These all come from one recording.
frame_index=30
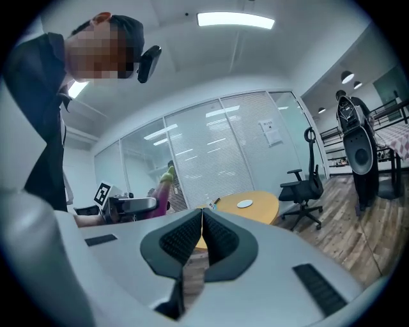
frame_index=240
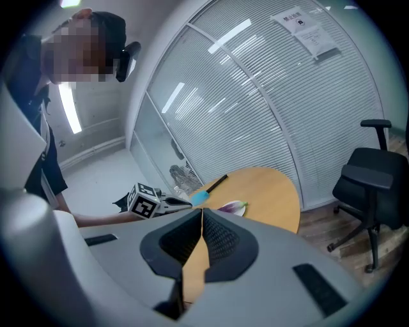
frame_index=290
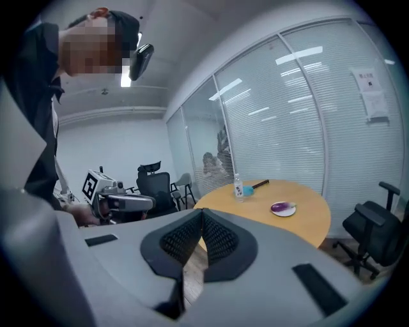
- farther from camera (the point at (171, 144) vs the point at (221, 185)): the point at (171, 144)
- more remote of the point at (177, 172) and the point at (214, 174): the point at (177, 172)
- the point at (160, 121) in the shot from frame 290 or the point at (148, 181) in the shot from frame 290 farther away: the point at (160, 121) in the shot from frame 290
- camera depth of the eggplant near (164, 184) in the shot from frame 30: 0.21m
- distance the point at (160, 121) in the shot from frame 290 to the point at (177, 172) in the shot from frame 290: 1.74m
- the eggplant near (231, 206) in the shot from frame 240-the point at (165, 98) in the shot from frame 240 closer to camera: the eggplant near (231, 206) in the shot from frame 240
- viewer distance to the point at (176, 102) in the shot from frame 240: 1.01m
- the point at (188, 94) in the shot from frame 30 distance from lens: 1.63m
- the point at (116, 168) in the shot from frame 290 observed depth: 2.20m
